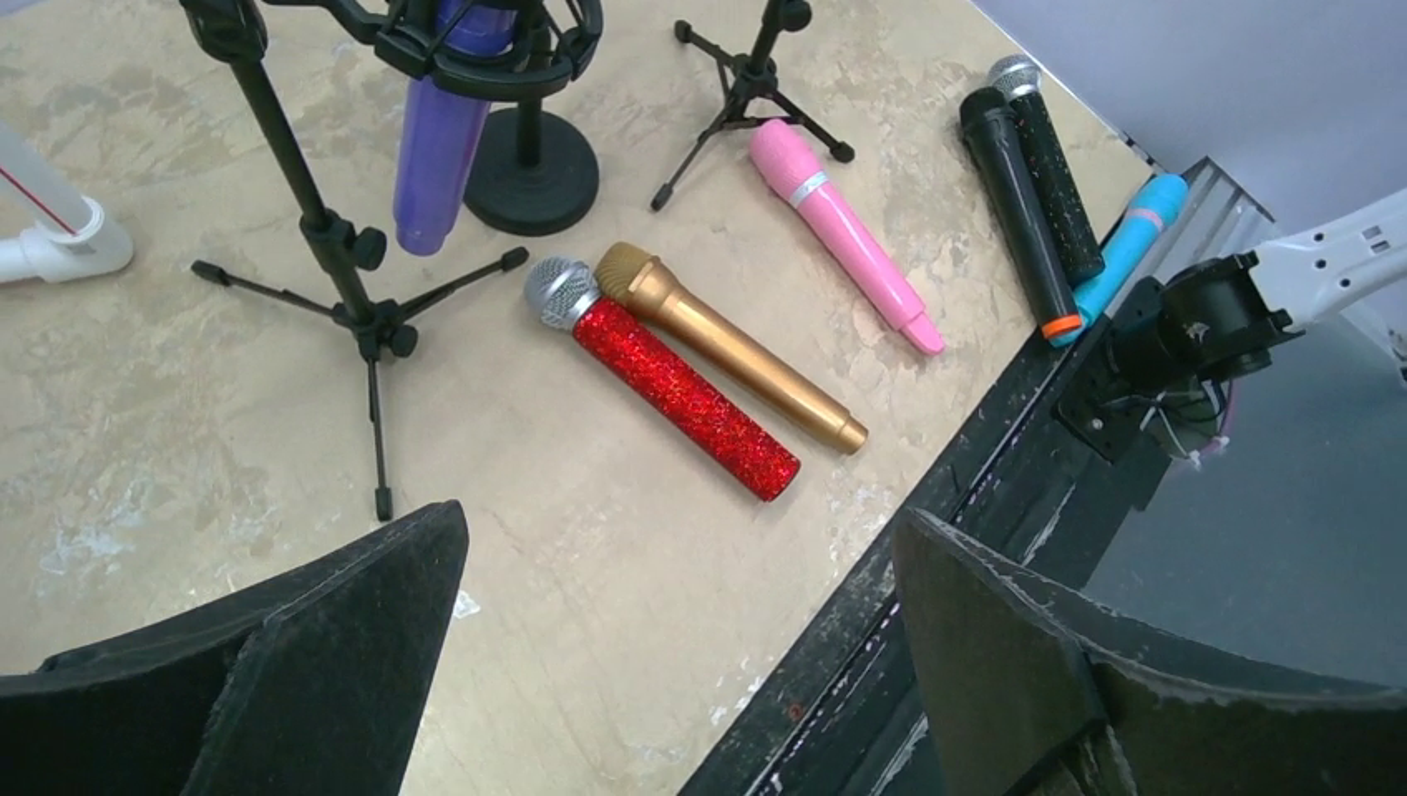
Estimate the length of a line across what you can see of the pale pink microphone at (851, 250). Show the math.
Physical size ≈ 23.0 cm
Endpoints: (760, 126), (926, 352)
Size in pixels = sqrt((926 - 760)^2 + (352 - 126)^2) = 280 px
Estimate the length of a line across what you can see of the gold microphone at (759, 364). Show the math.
Physical size ≈ 23.1 cm
Endpoints: (604, 257), (865, 437)
Size in pixels = sqrt((865 - 604)^2 + (437 - 257)^2) = 317 px
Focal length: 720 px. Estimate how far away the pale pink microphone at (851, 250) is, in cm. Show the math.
Distance = focal length * physical size / size in pixels = 720 * 23.0 / 280 = 59.1 cm
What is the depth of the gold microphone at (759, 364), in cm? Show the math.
Distance = focal length * physical size / size in pixels = 720 * 23.1 / 317 = 52.5 cm
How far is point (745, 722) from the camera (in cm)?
47.4
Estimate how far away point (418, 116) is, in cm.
30.2
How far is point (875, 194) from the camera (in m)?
0.64
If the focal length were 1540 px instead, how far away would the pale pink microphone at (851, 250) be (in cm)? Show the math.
Distance = focal length * physical size / size in pixels = 1540 * 23.0 / 280 = 126.5 cm
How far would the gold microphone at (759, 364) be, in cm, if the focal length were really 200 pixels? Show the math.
Distance = focal length * physical size / size in pixels = 200 * 23.1 / 317 = 14.6 cm
